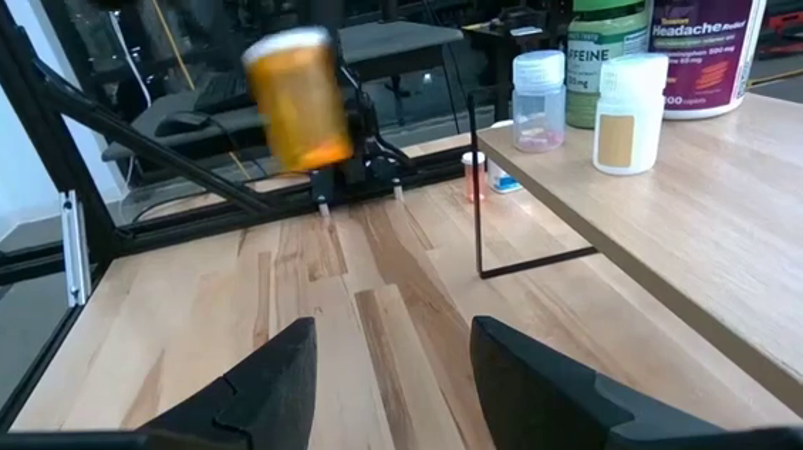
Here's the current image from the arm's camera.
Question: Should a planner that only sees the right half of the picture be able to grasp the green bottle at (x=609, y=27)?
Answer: yes

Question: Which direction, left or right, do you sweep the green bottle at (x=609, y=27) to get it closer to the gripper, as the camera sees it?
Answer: left

